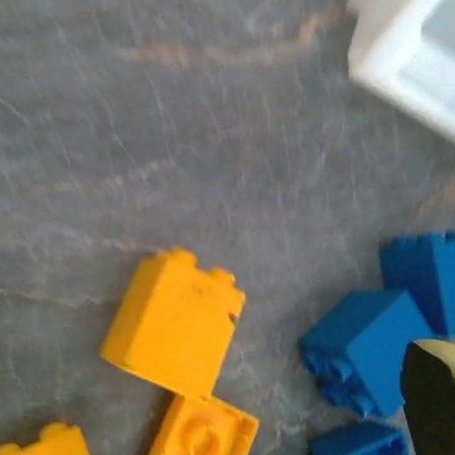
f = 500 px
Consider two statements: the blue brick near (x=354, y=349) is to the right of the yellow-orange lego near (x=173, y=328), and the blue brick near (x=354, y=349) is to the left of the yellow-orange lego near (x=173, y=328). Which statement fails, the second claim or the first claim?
The second claim.
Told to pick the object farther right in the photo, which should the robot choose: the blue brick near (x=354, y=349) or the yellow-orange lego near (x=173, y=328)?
The blue brick.
